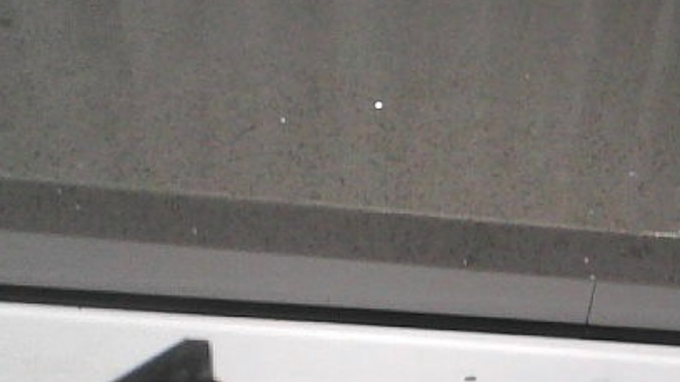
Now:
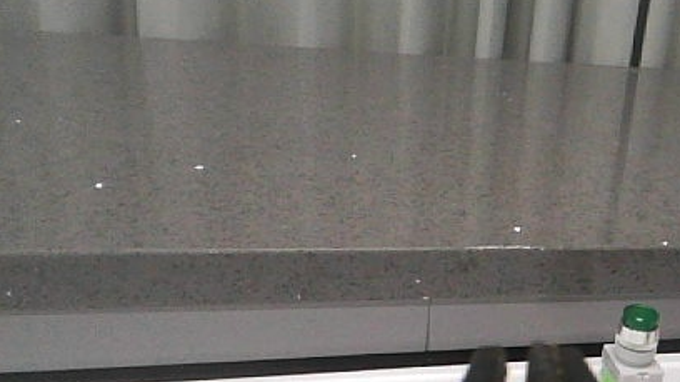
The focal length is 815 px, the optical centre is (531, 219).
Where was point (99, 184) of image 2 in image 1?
[283, 118]
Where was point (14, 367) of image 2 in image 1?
[198, 295]
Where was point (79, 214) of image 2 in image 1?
[263, 152]
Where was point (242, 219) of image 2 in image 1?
[415, 172]
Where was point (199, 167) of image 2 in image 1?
[378, 105]
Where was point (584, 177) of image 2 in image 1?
out of view
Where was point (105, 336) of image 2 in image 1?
[281, 277]
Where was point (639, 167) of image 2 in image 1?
out of view
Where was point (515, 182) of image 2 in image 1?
out of view
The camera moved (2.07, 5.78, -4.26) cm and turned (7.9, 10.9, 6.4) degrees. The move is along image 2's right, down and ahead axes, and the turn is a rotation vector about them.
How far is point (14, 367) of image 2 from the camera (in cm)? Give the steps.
Match in image 1: (198, 295)
Lens distortion: small
With the camera's turn undone = (198, 295) rotated by (-7.9, -10.9, -6.4) degrees = (6, 477)
Disparity in y = 477 - 367 = 110 px
Pixels from centre = 477 - 219 = 258 px
Depth = (focal length · move down - pixels from centre · move ahead) / disparity = (815 · 5.78 - 258 · (-4.26)) / 110 = (4710.7 - (-1099.08)) / 110 = 5809.78 / 110 = 52.8 cm
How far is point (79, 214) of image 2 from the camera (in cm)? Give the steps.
Match in image 1: (263, 152)
Lens distortion: small
With the camera's turn undone = (263, 152) rotated by (-7.9, -10.9, -6.4) degrees = (77, 306)
Disparity in y = 306 - 214 = 92 px
Pixels from centre = 306 - 219 = 87 px
Depth = (focal length · move down - pixels from centre · move ahead) / disparity = (815 · 5.78 - 87 · (-4.26)) / 92 = (4710.7 - (-370.62)) / 92 = 5081.32 / 92 = 55.2 cm
